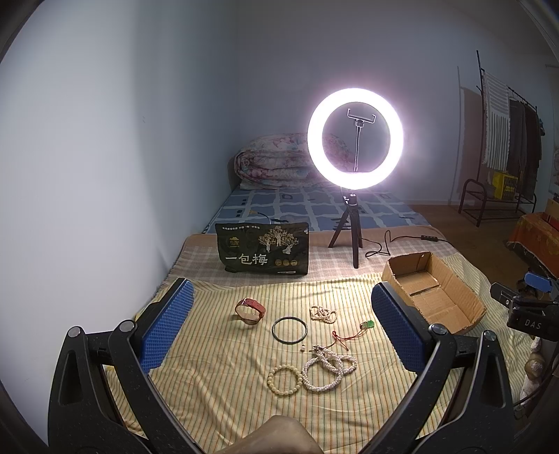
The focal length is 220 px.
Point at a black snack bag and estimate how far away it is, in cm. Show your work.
Pixel: (247, 246)
Opposite edges: (218, 248), (308, 248)
Apparent size = 308 - 218 = 90 px
Physical size ≈ 23.6 cm
Depth = focal length × physical size / apparent size = 220 × 23.6 / 90 = 57.7 cm
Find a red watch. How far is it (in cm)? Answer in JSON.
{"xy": [249, 309], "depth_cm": 40.6}
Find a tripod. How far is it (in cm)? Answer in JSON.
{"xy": [352, 207], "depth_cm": 56.9}
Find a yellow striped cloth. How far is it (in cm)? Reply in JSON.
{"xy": [210, 379], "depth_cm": 28.5}
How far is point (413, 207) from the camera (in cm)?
182.8
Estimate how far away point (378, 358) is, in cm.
30.7
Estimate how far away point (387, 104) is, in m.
0.431
